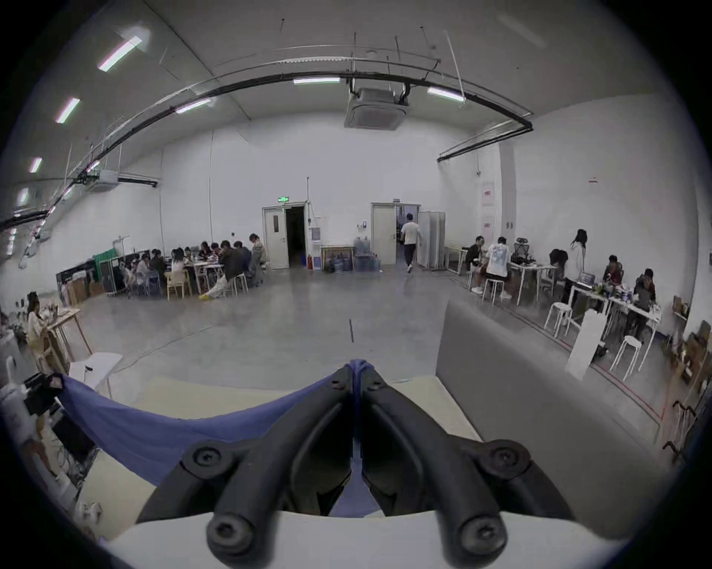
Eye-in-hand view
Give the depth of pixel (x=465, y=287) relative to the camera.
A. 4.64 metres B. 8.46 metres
A
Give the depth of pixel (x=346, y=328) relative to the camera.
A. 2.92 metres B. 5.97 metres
A
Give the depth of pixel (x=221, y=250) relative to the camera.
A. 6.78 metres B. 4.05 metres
B
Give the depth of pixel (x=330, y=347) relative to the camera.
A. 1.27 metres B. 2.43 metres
B
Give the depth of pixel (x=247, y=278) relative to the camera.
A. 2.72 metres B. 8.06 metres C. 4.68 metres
C
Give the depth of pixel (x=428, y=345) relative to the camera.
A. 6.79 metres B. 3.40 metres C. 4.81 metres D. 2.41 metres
D
